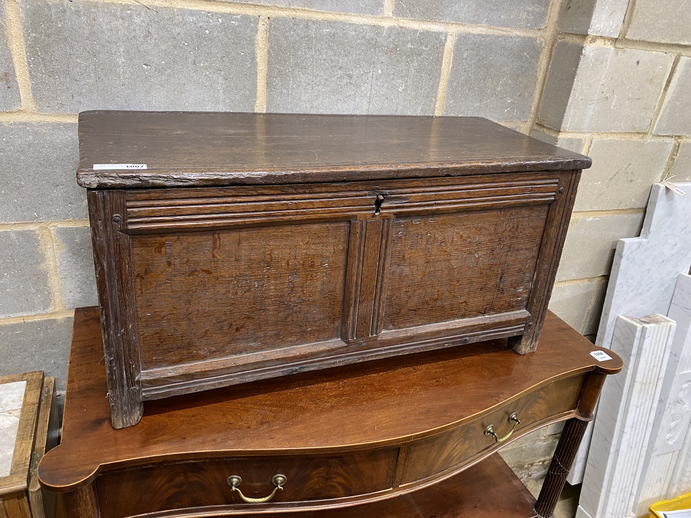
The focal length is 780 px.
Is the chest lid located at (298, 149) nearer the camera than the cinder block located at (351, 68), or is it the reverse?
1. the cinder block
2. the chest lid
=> 2.
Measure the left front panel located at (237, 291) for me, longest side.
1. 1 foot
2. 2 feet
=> 1.
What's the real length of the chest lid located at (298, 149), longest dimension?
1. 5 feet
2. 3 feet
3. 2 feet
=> 2.
